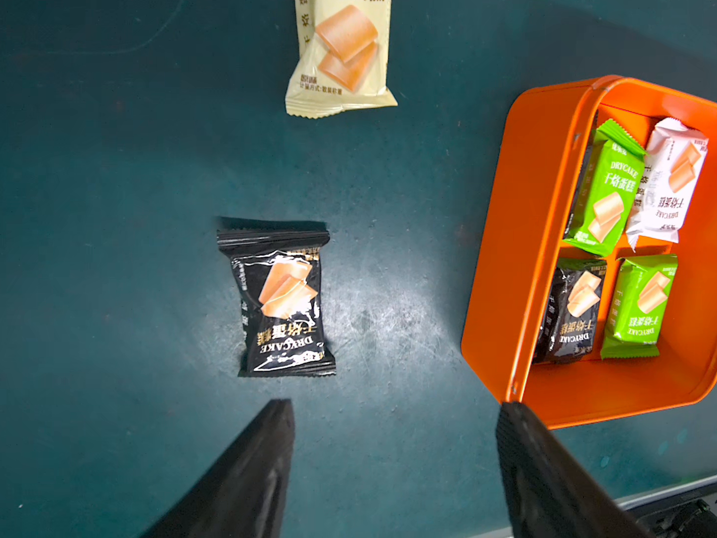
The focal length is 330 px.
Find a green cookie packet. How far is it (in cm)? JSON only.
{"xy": [645, 280], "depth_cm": 24.9}
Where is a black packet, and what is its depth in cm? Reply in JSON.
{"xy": [285, 342], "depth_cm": 17.6}
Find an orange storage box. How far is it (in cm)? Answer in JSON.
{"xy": [595, 389], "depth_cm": 23.6}
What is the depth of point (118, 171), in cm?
14.6
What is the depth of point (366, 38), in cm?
14.9
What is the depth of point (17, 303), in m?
0.147
